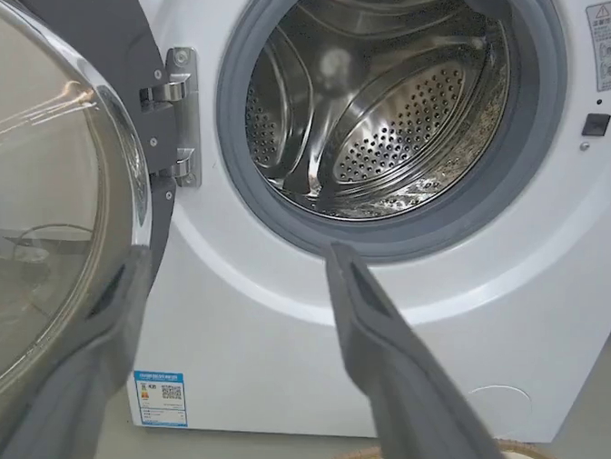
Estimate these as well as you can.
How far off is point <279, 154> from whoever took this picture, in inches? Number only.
33.3
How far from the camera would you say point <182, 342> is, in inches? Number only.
21.6
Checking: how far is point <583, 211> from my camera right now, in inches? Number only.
20.0
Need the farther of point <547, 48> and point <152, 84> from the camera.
point <547, 48>
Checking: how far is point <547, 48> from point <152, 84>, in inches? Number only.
14.2
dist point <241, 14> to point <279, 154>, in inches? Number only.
17.5
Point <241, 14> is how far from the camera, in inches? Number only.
16.0
